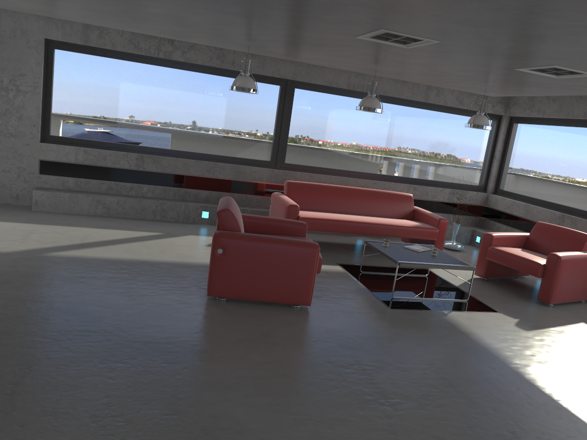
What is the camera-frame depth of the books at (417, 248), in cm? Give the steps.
Opposite edges: (403, 246), (431, 250)
Real span across the line of sight ≈ 36.2 cm
Span in the image = √((431 − 403)² + (250 − 246)²) = 28 px
Focal length ≈ 510 px
Depth = focal length × real span ÷ span in the image = 510 × 36.2 ÷ 28 = 659.4 cm
